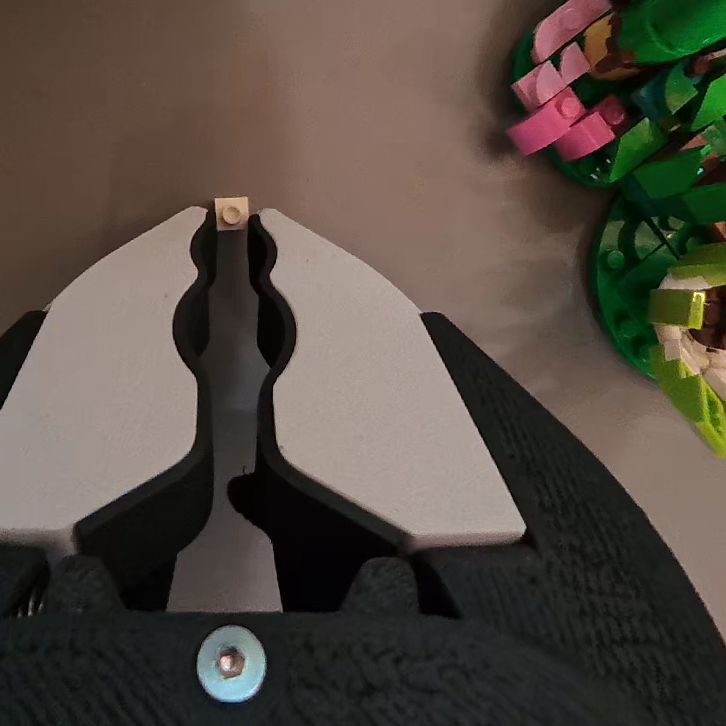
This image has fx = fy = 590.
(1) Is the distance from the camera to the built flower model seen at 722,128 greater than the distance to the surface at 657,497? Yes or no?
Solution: No
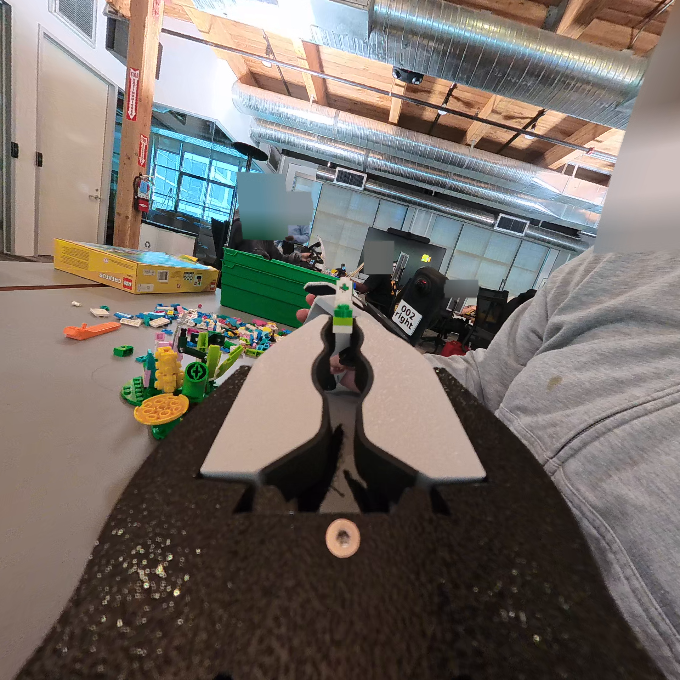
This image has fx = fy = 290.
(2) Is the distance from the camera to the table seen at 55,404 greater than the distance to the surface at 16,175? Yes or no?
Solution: No
